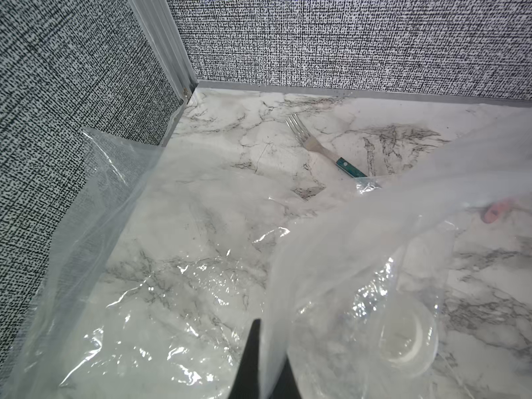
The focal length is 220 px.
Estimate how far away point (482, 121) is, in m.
0.324
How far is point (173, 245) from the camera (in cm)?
30.1
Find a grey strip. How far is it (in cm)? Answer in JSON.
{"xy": [205, 83], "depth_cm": 45.5}
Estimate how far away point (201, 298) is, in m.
0.268
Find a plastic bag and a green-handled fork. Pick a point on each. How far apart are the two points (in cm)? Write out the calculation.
Plastic bag: pixel (511, 158), depth ≈ 29.4 cm
Green-handled fork: pixel (307, 140), depth ≈ 34.8 cm
Offset across the image ≈ 26.1 cm
Depth offset = 34.8 − 29.4 = 5.4 cm
Straight-line distance = √(offset across the image² + depth offset²) = √(26.1² + 5.4²) = 26.7 cm
